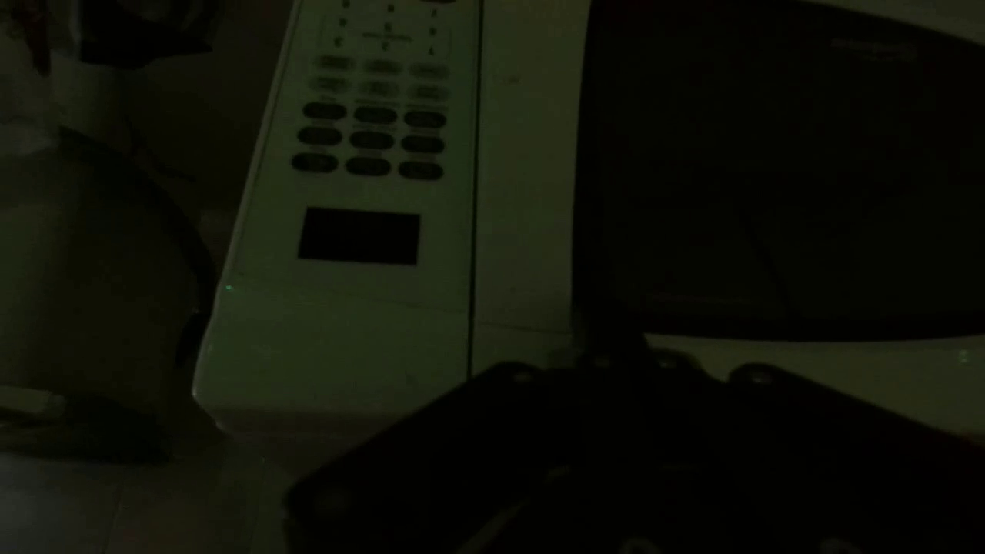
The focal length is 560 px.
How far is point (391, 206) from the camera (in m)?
0.190
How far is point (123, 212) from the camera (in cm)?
38.4
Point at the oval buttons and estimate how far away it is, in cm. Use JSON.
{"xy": [371, 140], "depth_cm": 20.2}
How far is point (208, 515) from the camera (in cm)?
47.0
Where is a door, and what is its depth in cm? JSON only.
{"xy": [738, 177], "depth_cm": 22.1}
